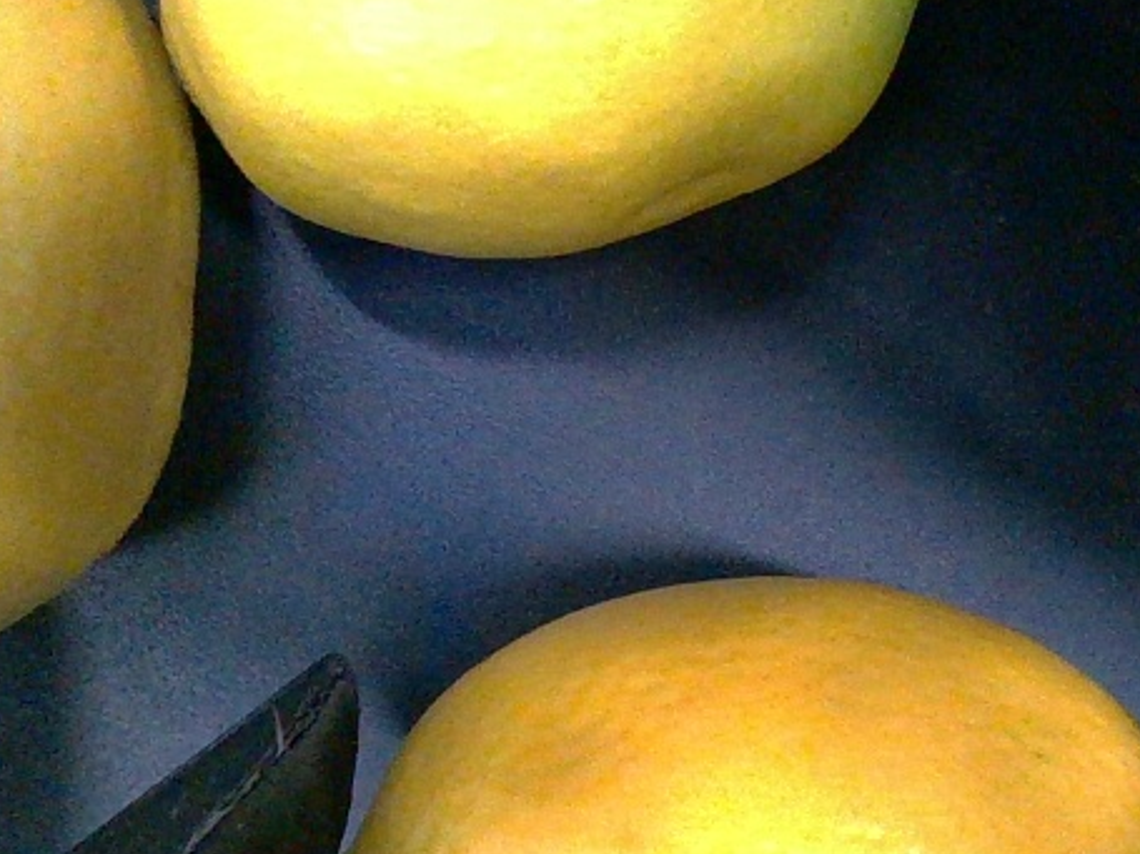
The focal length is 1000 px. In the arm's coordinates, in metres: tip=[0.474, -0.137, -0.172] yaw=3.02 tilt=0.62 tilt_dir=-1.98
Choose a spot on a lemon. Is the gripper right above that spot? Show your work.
Lemon: at (785, 815)
Spot straight below the gripper: (763, 699)
Error right in the image ≈ -0.005 m (measured parallel to the ground, though from here the point appears right of the landing spot)
Error up in the image ≈ -0.005 m
Image right, in the arm's axes = (cos(yaw), sin(yaw)) = (cos(3.02), sin(3.02)) = (-0.993, 0.121)
Image up, in the arm's axes = (-sin(yaw), cos(yaw)) = (-0.121, -0.993)
Move = error right * image right + error up * image up = -0.005 * (-0.993, 0.121) + (-0.005) * (-0.121, -0.993) = (0.006, 0.004) m
New position = tip + move = (0.474, -0.137) + (0.006, 0.004) = (0.480, -0.133) m
Distance to move = sqrt(0.006^2 + 0.004^2) = 0.007 m
Lined up (within 0.02 m)? 0.007 < 0.02, so yes
